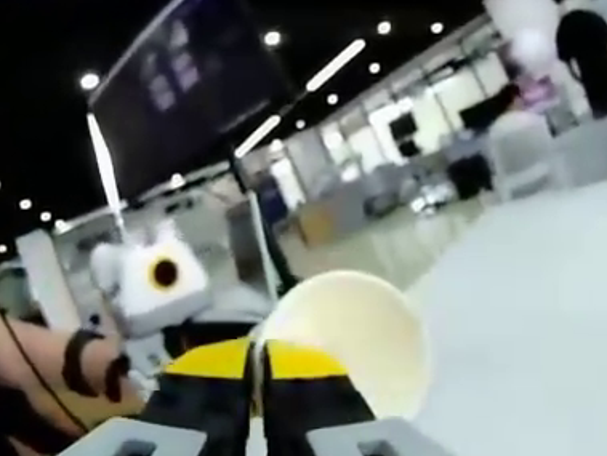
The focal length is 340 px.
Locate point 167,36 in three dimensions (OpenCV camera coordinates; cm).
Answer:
(-28.0, -40.7, 59.6)

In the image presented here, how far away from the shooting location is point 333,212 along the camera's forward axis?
226.14 inches

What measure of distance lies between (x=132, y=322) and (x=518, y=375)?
1.566 feet

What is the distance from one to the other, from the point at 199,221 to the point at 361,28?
432.6cm

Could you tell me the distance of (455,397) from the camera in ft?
1.341

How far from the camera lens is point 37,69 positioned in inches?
78.46

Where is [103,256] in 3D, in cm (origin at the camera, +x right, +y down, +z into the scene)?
(-15.6, 2.6, 23.5)

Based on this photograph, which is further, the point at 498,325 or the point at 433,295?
the point at 433,295

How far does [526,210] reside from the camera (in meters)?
0.931

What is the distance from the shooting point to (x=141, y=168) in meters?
0.778

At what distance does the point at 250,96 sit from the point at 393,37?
202.47 inches

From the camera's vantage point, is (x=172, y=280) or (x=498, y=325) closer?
(x=172, y=280)

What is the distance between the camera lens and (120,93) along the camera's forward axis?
0.716 meters

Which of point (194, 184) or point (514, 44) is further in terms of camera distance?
point (194, 184)

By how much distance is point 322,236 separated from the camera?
19.048ft

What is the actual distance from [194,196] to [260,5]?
4.074m

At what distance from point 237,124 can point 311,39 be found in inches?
148.95

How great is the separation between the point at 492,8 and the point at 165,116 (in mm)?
5214

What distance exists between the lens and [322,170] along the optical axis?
18.802ft

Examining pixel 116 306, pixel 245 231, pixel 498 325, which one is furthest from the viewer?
pixel 245 231

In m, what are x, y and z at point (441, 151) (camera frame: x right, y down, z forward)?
(2.243, -1.167, 5.065)

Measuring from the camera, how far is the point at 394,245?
411.7cm

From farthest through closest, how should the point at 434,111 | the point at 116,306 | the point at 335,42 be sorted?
the point at 434,111 → the point at 335,42 → the point at 116,306
